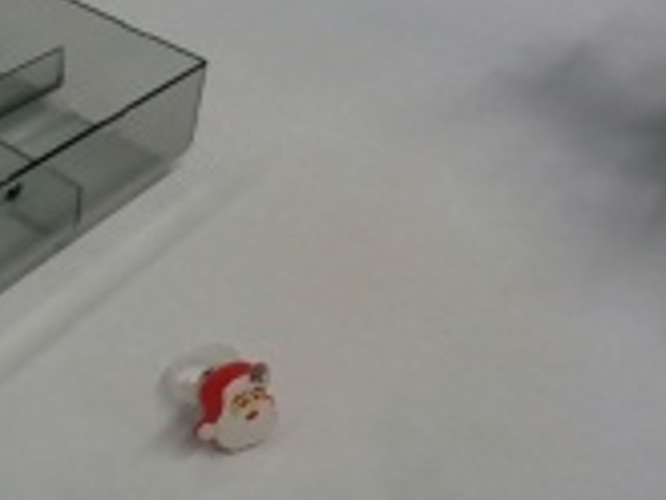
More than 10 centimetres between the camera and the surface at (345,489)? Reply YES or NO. YES.
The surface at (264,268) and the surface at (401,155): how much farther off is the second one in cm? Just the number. 7.0
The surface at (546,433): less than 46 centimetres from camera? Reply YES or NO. YES.
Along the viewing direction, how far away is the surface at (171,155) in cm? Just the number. 30.1
